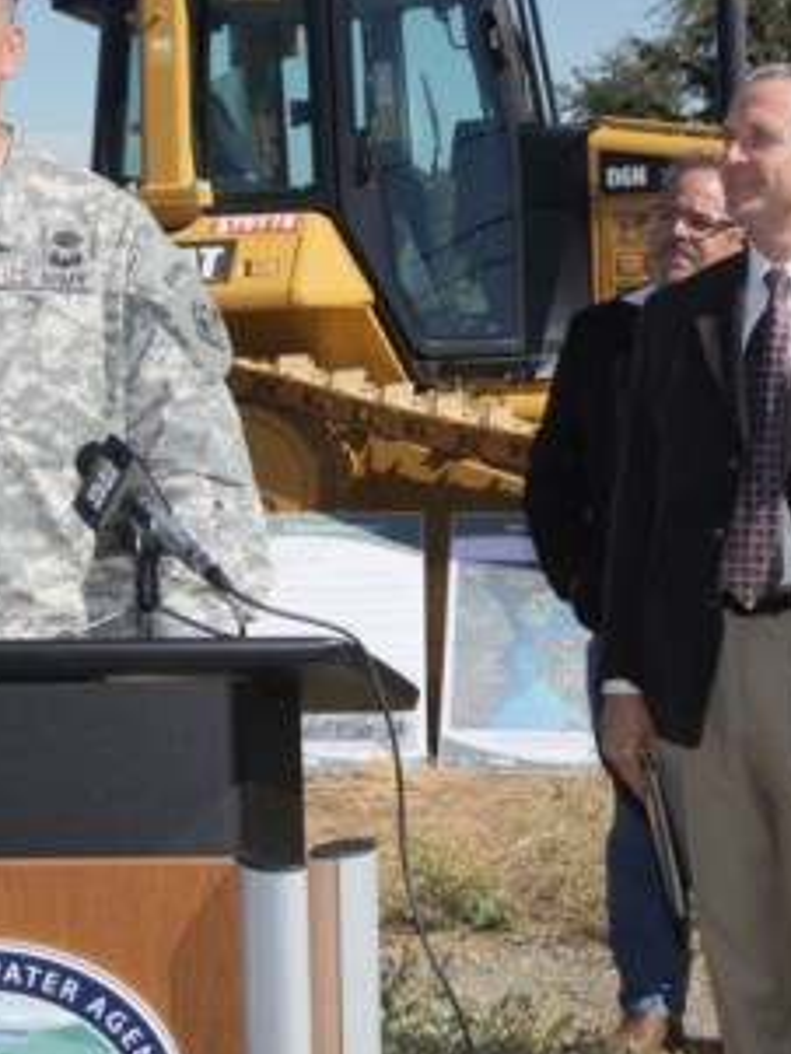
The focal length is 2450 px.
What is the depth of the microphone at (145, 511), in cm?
262.5
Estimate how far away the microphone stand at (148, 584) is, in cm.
274.5
